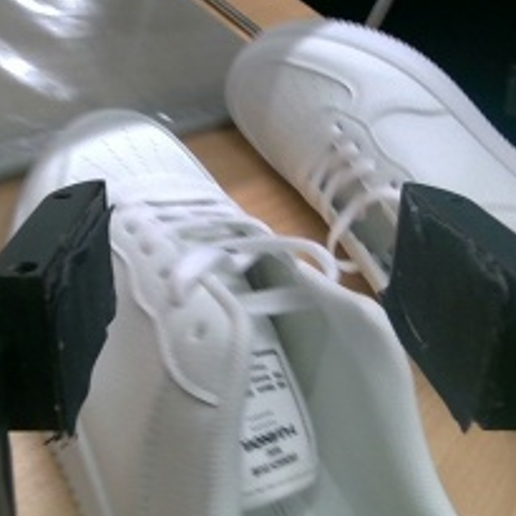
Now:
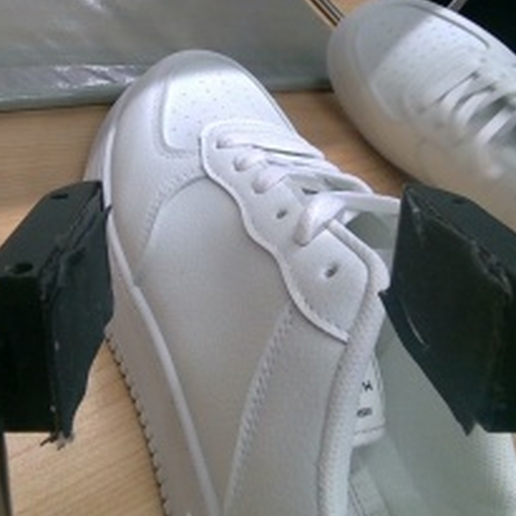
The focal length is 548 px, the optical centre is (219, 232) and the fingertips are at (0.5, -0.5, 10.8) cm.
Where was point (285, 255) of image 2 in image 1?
[163, 318]
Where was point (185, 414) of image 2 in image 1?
[97, 486]
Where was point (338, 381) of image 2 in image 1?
[210, 447]
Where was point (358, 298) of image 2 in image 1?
[223, 358]
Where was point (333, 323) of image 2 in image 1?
[202, 387]
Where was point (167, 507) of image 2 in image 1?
out of view
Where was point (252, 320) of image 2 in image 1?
[139, 387]
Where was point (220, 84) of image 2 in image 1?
[125, 142]
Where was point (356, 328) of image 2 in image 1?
[222, 389]
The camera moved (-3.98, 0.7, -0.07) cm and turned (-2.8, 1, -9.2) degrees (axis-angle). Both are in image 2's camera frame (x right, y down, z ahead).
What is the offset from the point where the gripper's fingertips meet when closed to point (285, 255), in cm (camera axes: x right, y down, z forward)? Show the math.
Match in image 1: (163, 318)
Lens distortion: small
Without the rotation = (163, 318) rotated by (2.8, -1, 9.2) degrees = (143, 280)
Disparity in x = 143 − 285 = -142 px
Pixels from centre = 143 − 219 = -76 px
Depth = (focal length × move right − pixels from centre × move ahead) / disparity = (548 × (-3.98) − (-76) × (-0.07)) / (-142) = (-2181.04 − 5.32) / (-142) = -2186.36 / (-142) = 15.4 cm
Right of the camera = (x − centre x) × depth / focal length = (285 − 219) × 15.4 / 548 = 1.9 cm
Down from the camera = (y − centre y) × depth / focal length = (255 − 232) × 15.4 / 548 = 0.6 cm
Offset = (right, down, depth) − fingertips = (1.9, 0.6, 15.4) − (0.5, -0.5, 10.8) = (1.4, 1.1, 4.6) cm
Would the fingertips close on that exact spot? no
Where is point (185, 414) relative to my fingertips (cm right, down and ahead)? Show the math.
Match in image 1: (97, 486)
Lens distortion: small
Without the rotation = (97, 486) rotated by (2.8, -1, 9.2) degrees = (53, 432)
Disparity in x = 53 − 185 = -132 px
Pixels from centre = 53 − 219 = -166 px
Depth = (focal length × move right − pixels from centre × move ahead) / disparity = (548 × (-3.98) − (-166) × (-0.07)) / (-132) = (-2181.04 − 11.62) / (-132) = -2192.66 / (-132) = 16.6 cm
Right of the camera = (x − centre x) × depth / focal length = (185 − 219) × 16.6 / 548 = -1.0 cm
Down from the camera = (y − centre y) × depth / focal length = (414 − 232) × 16.6 / 548 = 5.5 cm
Offset = (right, down, depth) − fingertips = (-1.0, 5.5, 16.6) − (0.5, -0.5, 10.8) = (-1.5, 6.0, 5.8) cm
Would the fingertips close on that exact spot? no
